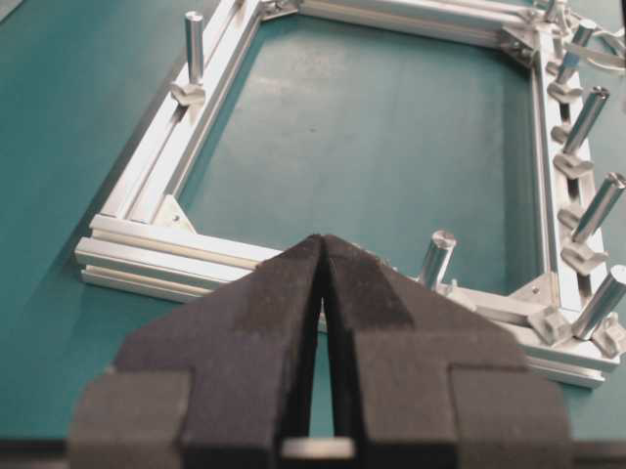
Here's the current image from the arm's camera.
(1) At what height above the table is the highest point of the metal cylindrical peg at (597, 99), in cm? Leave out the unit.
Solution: 8.5
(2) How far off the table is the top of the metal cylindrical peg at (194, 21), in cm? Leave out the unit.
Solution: 8.4
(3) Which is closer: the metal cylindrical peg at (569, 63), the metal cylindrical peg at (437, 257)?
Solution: metal cylindrical peg at (437, 257)
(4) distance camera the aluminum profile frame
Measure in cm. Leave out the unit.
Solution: 35.8
